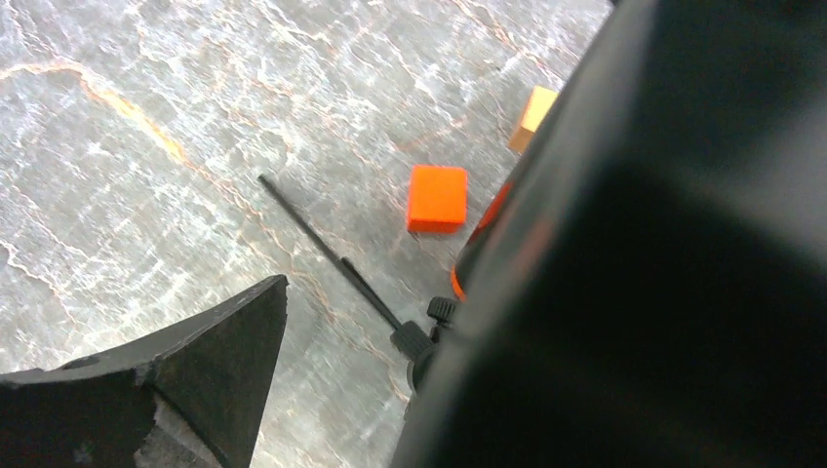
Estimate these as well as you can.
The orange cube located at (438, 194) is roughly 26 millimeters across.
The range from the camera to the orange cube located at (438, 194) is 189 millimeters.
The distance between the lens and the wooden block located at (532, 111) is 200 millimeters.
